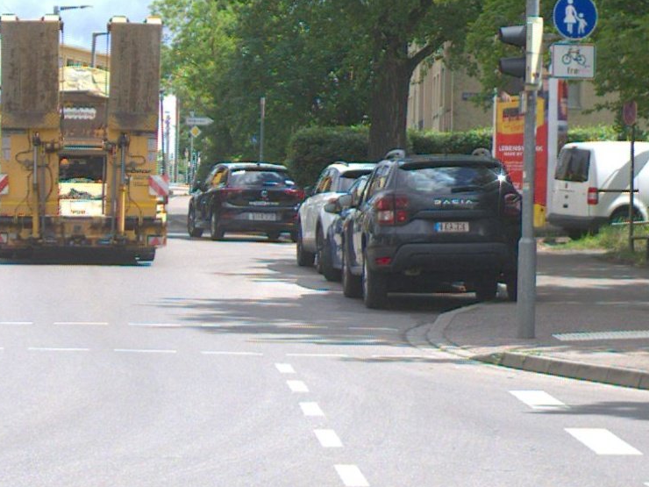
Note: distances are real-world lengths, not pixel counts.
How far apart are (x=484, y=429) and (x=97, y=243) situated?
82.0ft

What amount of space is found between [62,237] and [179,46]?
3.13 meters

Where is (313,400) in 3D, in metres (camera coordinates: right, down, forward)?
(-0.07, 1.01, 19.42)

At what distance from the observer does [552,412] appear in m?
19.1

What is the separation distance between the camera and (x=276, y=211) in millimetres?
54617

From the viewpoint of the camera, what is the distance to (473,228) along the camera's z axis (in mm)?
32045

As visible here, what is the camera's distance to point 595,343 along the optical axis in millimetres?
25468

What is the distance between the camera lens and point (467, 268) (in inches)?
1279

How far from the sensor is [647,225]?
53.3 m

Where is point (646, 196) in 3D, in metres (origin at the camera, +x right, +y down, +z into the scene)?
(5.75, -0.82, 53.92)

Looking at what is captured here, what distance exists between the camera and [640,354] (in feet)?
78.1

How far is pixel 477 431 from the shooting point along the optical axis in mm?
17553

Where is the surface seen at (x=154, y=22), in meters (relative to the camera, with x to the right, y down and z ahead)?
(-2.38, -3.09, 42.16)

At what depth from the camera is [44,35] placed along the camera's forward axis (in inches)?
1651
